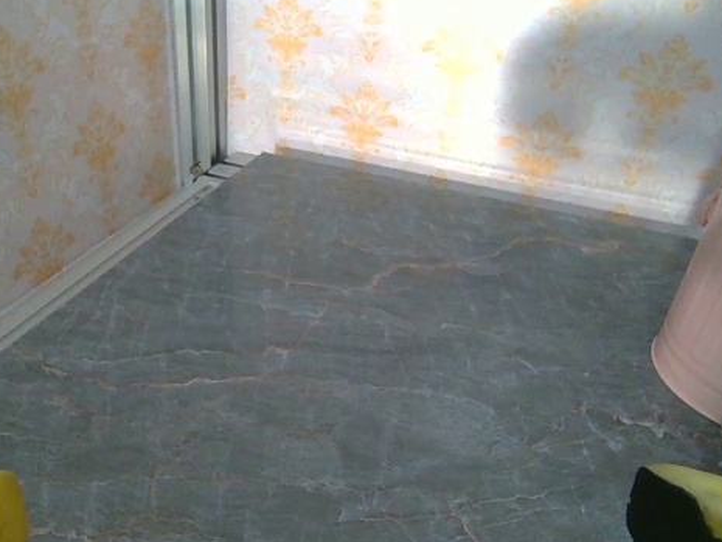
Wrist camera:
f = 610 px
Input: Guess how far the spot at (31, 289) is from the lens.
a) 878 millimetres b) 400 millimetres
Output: b) 400 millimetres
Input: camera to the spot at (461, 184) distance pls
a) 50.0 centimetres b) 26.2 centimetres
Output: a) 50.0 centimetres
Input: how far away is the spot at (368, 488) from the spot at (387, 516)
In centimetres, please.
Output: 1.4 centimetres
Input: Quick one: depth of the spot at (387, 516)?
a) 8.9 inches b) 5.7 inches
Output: a) 8.9 inches
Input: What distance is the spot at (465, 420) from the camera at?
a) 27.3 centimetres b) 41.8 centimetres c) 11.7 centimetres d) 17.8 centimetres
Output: a) 27.3 centimetres
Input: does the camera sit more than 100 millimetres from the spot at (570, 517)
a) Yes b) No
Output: a) Yes
